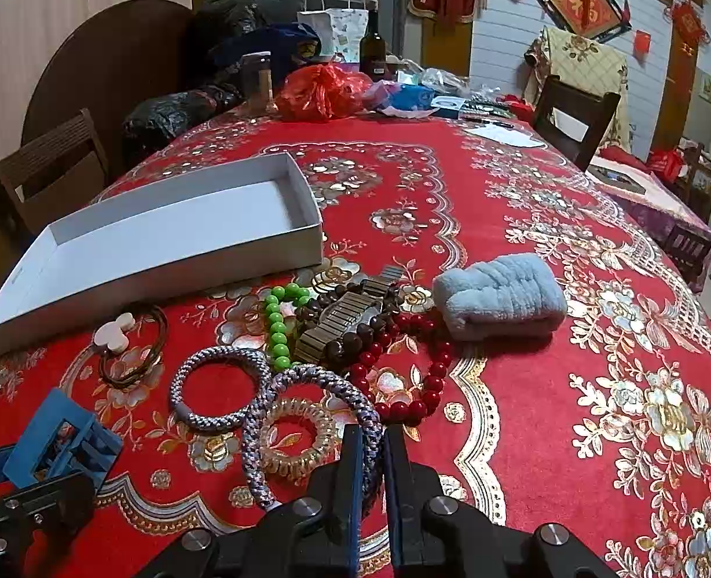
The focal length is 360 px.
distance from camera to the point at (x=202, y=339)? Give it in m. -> approximately 0.216 metres
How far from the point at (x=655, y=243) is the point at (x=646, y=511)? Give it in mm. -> approximately 373 millimetres
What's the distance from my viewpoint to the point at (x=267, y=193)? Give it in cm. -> approximately 39.1 centimetres
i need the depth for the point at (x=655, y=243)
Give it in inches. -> approximately 13.4 inches
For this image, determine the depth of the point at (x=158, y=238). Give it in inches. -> approximately 12.9 inches
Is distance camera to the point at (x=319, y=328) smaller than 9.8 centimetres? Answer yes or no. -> no
